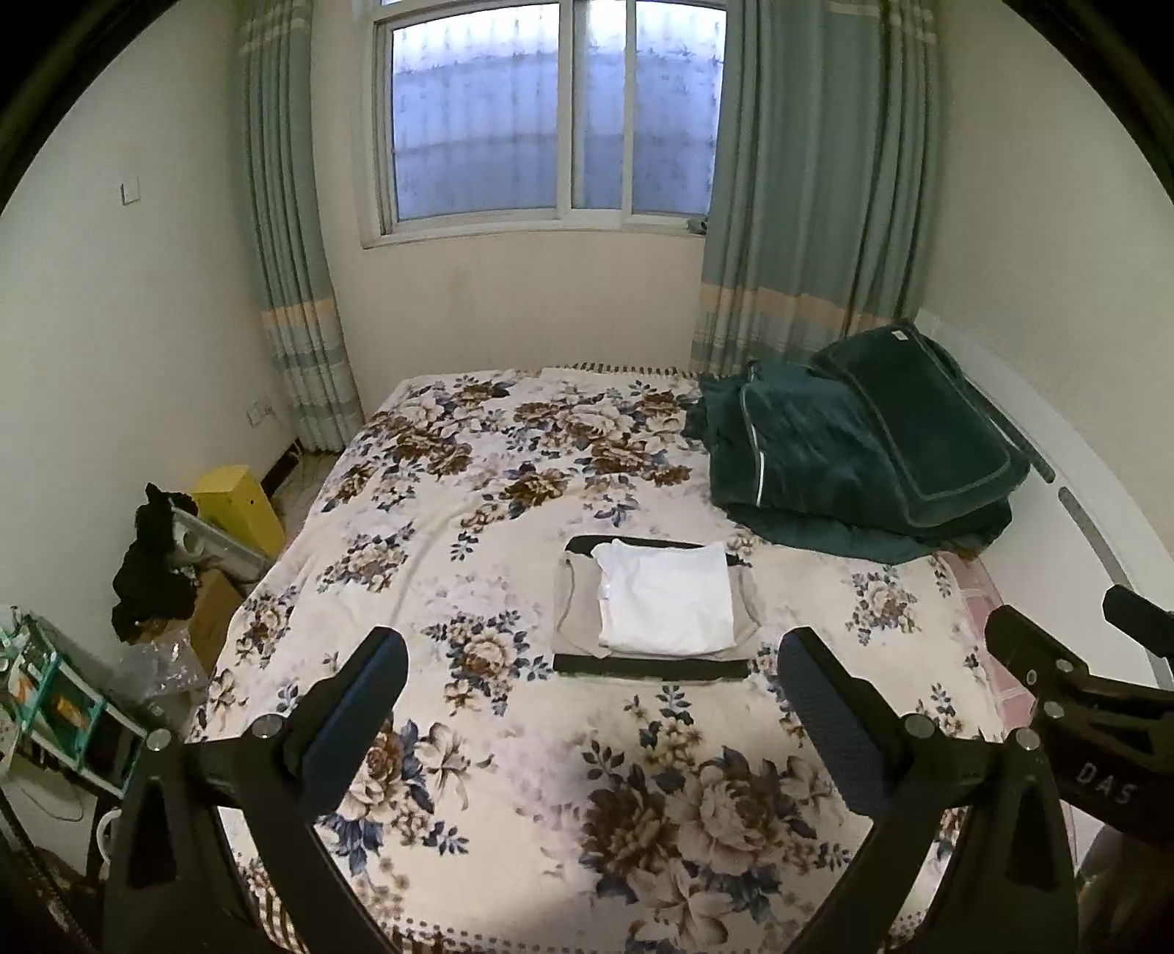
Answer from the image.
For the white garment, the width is 22.7 cm.
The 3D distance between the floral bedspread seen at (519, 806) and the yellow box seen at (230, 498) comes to 144.8 cm.
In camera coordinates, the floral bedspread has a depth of 57.2 cm.
